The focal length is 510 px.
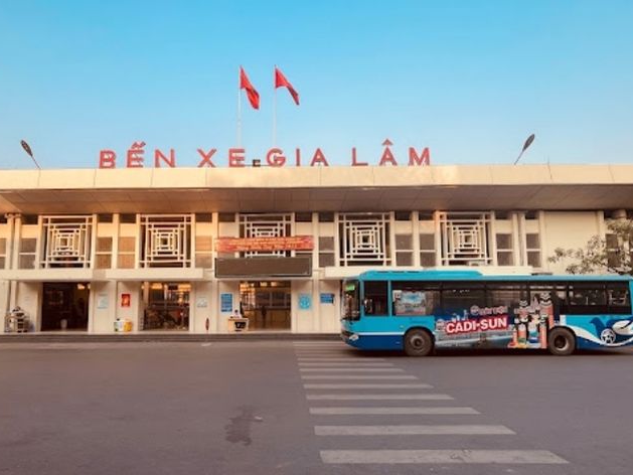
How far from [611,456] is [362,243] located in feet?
66.9

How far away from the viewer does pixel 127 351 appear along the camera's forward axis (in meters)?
17.2

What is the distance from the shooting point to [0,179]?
22248 mm

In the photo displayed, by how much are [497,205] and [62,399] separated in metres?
22.5

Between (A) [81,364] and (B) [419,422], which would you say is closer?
(B) [419,422]

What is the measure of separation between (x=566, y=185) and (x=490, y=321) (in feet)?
35.0

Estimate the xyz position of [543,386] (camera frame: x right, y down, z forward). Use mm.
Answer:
(4421, 2923, 10278)

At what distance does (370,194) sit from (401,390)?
15004mm

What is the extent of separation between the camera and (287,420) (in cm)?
718

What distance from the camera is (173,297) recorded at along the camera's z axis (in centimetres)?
2584

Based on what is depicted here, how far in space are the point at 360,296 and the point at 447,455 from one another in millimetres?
10145

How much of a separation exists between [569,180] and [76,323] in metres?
25.9

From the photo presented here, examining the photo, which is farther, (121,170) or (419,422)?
(121,170)

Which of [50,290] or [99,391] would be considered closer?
[99,391]

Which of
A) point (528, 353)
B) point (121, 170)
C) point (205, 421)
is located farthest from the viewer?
point (121, 170)

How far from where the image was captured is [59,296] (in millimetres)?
26794

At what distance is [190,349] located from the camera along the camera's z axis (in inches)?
702

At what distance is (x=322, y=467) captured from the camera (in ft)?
17.0

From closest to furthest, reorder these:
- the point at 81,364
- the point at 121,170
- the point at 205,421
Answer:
the point at 205,421, the point at 81,364, the point at 121,170

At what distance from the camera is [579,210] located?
27.1 m

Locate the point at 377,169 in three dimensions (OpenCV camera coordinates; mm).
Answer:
(2724, -3058, 23100)

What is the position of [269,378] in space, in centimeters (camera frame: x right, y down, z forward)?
(-104, 308, 1098)

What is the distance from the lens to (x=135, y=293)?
990 inches
